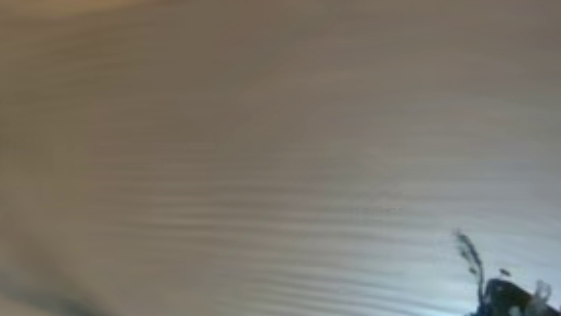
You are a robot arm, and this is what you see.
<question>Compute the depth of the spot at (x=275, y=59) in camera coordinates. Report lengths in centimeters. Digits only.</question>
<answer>23.1</answer>
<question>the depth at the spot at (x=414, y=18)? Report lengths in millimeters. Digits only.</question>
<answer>205</answer>
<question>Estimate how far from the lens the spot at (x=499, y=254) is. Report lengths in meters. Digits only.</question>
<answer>0.203</answer>
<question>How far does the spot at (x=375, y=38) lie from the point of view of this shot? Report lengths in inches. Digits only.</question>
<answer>8.3</answer>
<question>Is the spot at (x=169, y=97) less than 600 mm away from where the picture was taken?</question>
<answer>Yes</answer>
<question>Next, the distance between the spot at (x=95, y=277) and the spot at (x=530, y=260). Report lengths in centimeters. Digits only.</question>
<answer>18.7</answer>
